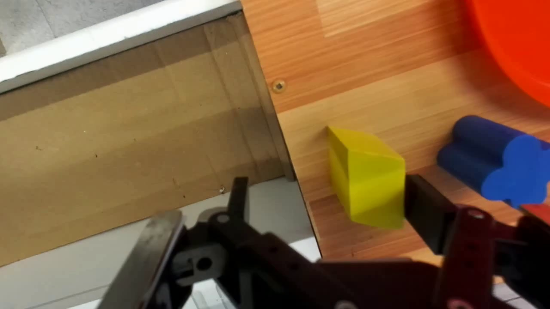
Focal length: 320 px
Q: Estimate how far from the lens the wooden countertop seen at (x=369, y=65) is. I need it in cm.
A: 17 centimetres
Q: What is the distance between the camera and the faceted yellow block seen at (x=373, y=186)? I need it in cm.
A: 14 centimetres
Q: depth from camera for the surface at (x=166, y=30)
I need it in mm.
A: 179 millimetres
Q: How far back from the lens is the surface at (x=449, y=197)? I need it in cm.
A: 20 centimetres
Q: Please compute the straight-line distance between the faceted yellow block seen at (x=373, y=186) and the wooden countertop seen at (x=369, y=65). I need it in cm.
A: 7 centimetres
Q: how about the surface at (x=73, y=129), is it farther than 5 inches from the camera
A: yes
